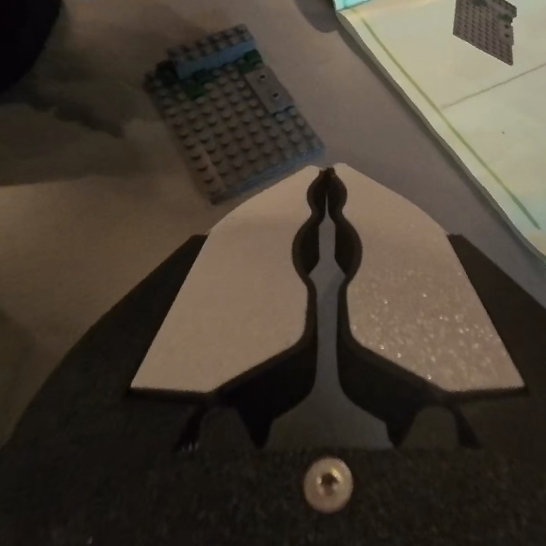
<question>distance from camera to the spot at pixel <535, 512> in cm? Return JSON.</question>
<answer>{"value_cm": 4.9}</answer>
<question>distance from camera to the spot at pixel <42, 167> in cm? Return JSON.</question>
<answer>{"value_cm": 21.8}</answer>
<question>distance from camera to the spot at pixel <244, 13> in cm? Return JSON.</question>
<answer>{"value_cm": 24.7}</answer>
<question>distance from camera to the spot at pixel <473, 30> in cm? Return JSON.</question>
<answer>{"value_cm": 22.3}</answer>
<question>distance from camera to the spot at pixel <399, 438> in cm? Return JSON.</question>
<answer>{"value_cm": 16.0}</answer>
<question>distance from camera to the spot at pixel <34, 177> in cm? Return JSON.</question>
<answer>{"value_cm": 21.6}</answer>
